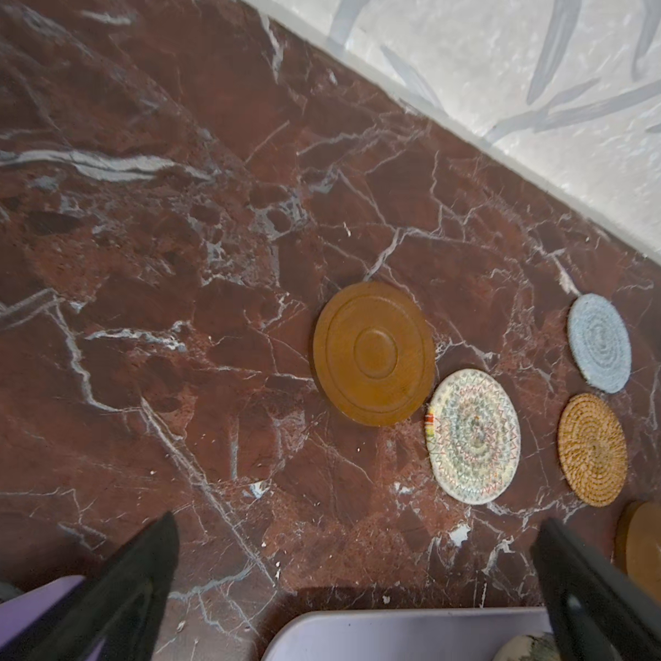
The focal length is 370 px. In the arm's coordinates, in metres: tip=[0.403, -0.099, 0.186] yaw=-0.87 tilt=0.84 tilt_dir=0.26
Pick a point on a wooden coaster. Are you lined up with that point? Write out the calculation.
Wooden coaster: at (373, 342)
Spot straight below the gripper: (236, 482)
Gap right in the image ≈ 0.097 m
Gap up in the image ≈ 0.095 m
Image right, in the arm's axes = (cos(yaw), sin(yaw)) = (cos(-0.87), sin(-0.87)) = (0.645, -0.764)
Image up, in the arm's axes = (-sin(yaw), cos(yaw)) = (0.764, 0.645)
Move = gap right * image right + gap up * image up = 0.097 * (0.645, -0.764) + 0.095 * (0.764, 0.645) = (0.135, -0.013) m
New position = tip + move = (0.403, -0.099) + (0.135, -0.013) = (0.538, -0.112) m
Length of the move = sqrt(0.135^2 + (-0.013)^2) = 0.136 m
Lined up (within 0.02 m)? 0.136 >= 0.02, so no
